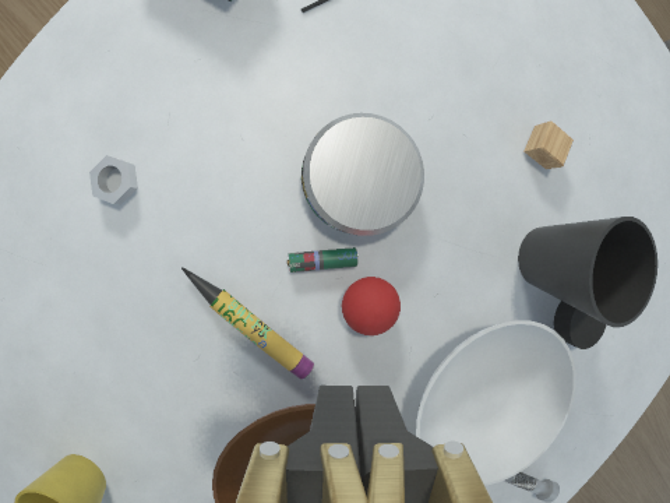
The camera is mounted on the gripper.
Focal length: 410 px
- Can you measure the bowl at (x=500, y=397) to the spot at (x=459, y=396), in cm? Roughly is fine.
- around 4 cm
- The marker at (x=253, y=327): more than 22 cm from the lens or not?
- yes
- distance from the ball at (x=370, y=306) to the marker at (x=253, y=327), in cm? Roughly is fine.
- around 9 cm
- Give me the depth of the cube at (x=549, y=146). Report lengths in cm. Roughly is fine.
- around 29 cm
